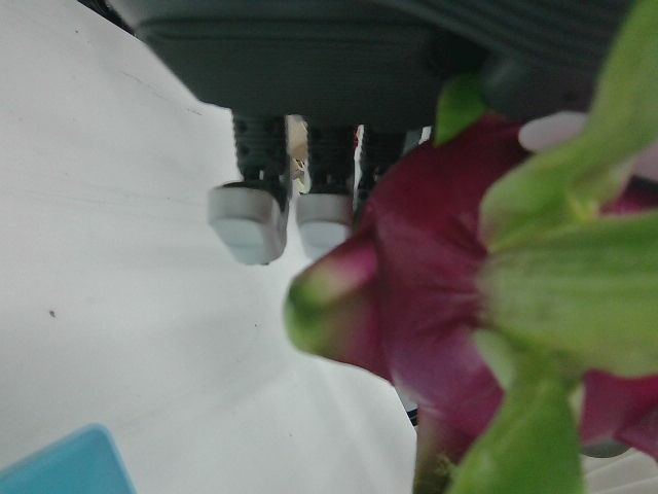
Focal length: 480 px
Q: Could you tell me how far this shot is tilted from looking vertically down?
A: around 75°
